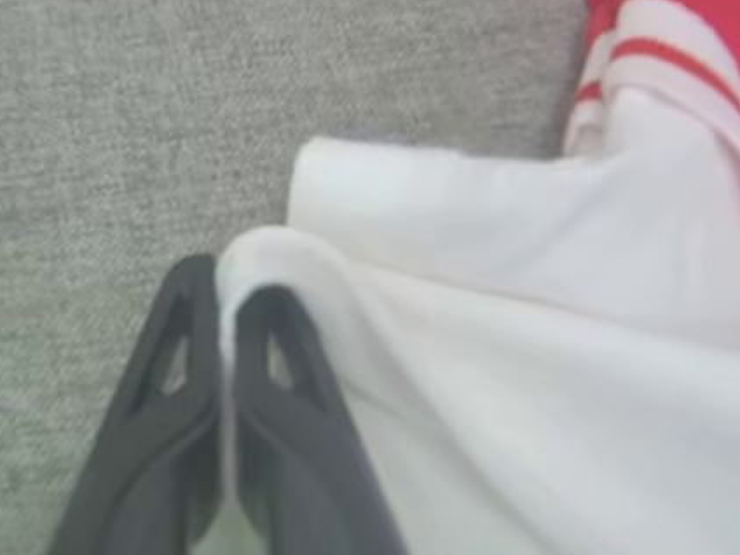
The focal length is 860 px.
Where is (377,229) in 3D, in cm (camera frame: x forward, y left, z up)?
(11.1, -0.1, 0.6)

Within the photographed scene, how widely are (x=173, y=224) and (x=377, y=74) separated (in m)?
0.039

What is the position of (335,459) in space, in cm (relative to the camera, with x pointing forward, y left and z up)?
(7.6, 0.3, -1.6)

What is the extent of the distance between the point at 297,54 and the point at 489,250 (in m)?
0.042

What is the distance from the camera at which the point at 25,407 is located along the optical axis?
10.5cm

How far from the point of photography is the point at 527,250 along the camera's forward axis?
0.375ft

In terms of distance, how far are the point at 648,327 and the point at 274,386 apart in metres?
0.056

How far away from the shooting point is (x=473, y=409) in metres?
0.107

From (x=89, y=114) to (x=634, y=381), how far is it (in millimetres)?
81

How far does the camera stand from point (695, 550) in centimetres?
11.1

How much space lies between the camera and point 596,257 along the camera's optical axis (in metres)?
0.117

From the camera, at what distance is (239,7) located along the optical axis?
127 millimetres

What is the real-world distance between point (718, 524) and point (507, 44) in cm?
7.3

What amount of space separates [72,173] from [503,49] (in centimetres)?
6.8

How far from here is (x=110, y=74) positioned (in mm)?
120

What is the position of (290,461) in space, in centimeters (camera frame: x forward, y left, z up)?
(7.6, 0.7, -1.6)

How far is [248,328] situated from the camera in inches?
3.67

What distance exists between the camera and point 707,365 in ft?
0.354
